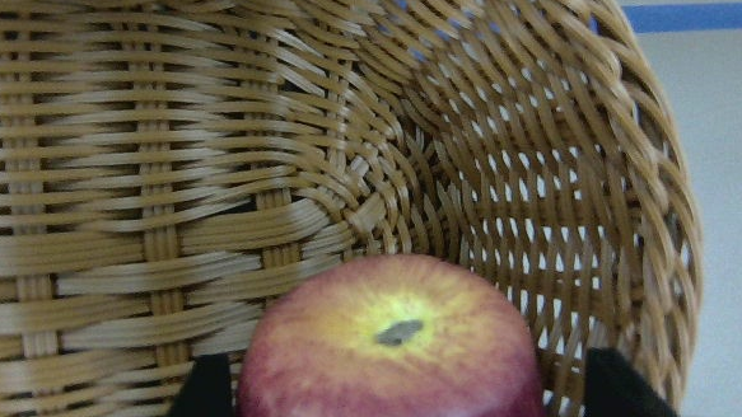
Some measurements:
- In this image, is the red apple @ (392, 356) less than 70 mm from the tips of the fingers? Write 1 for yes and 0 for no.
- 1
